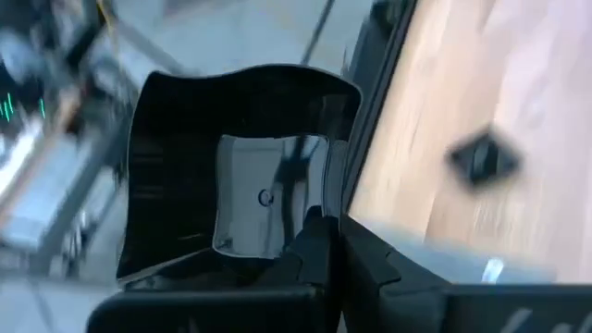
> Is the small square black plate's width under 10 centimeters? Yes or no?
yes
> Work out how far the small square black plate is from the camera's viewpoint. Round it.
36 centimeters
